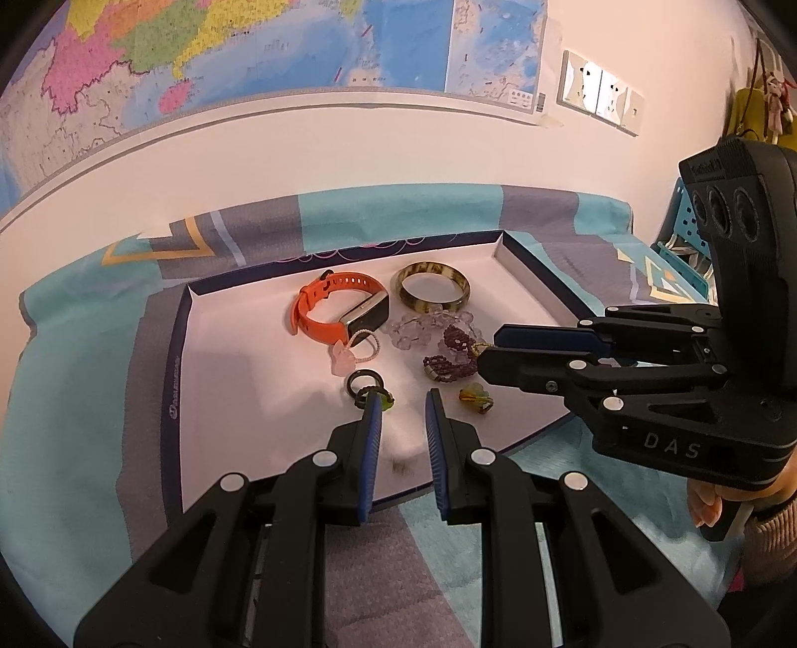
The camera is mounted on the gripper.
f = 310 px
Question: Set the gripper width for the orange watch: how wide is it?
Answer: 6.8 cm

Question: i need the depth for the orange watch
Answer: 20.0 cm

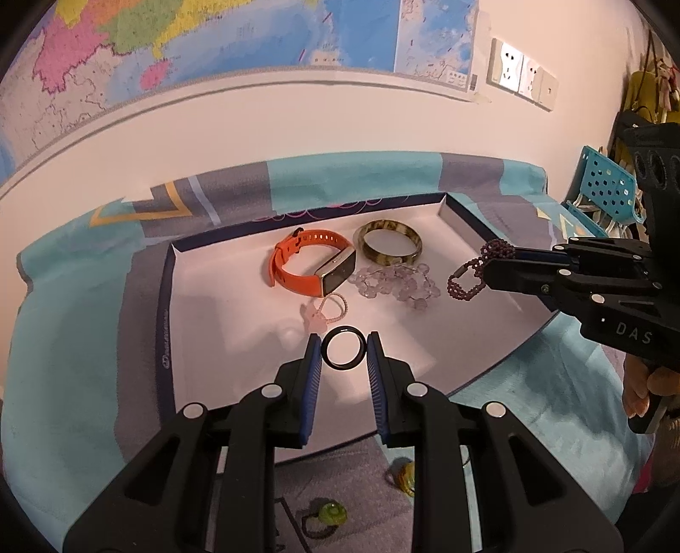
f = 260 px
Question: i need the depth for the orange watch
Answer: 18.6 cm

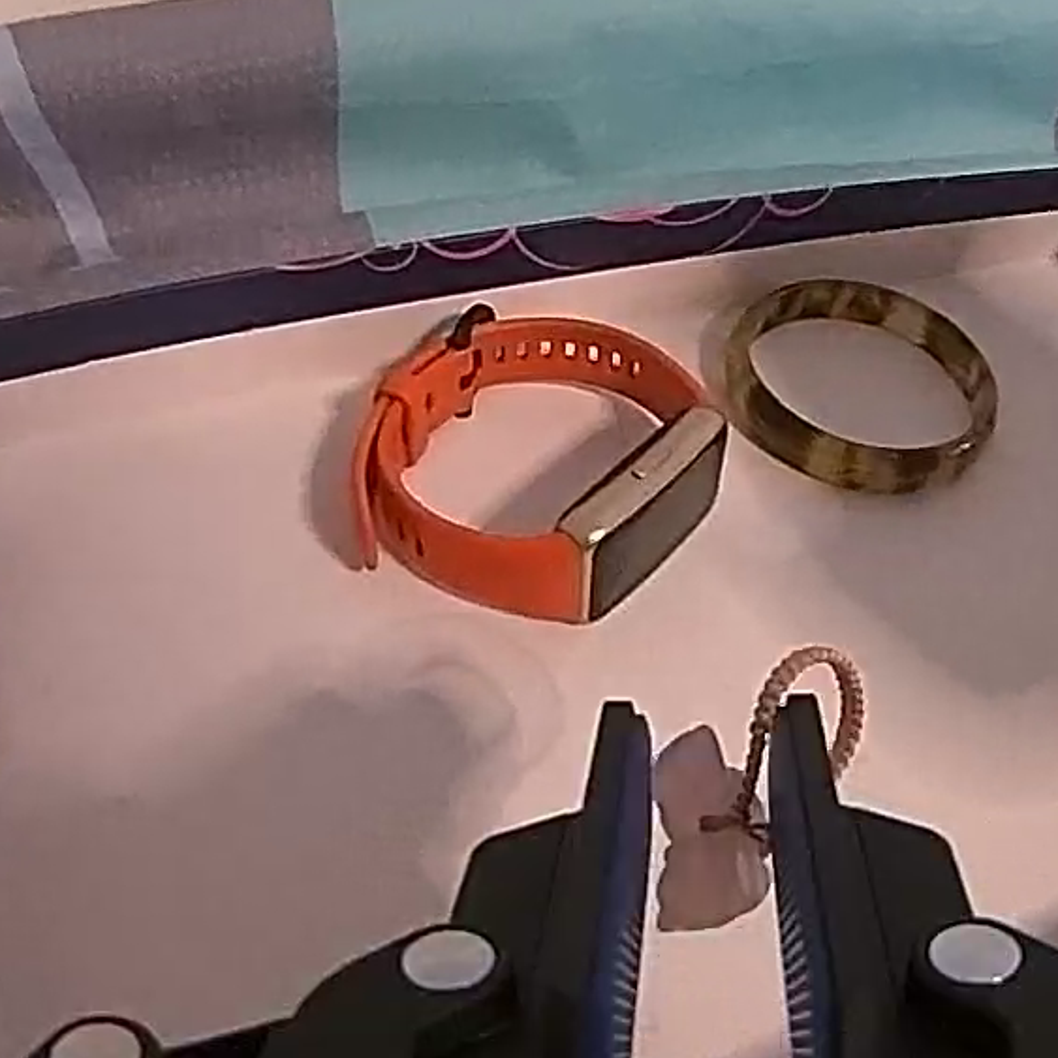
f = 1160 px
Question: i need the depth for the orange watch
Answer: 19.1 cm

